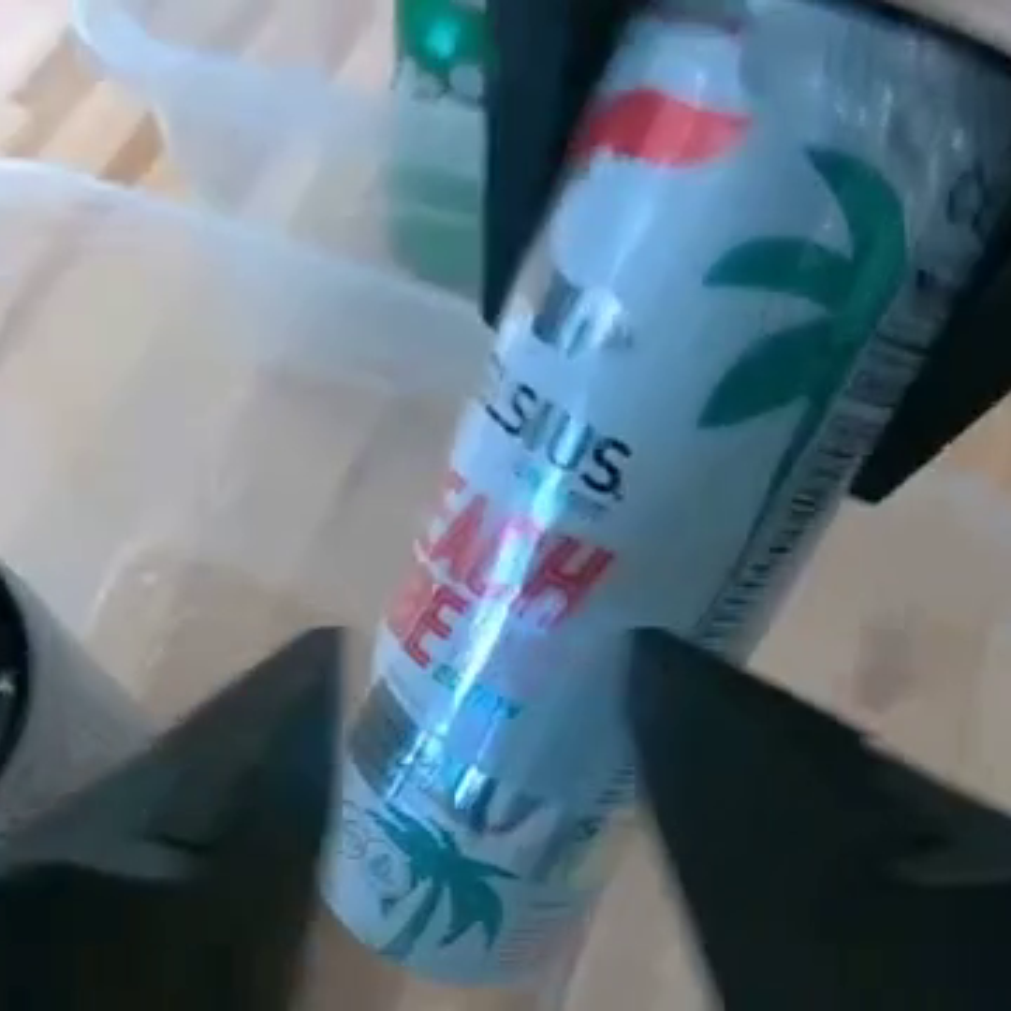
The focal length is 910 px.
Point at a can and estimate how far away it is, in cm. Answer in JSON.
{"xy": [813, 141], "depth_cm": 9.7}
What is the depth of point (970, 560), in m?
0.324
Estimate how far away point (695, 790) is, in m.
0.087
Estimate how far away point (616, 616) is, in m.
0.118
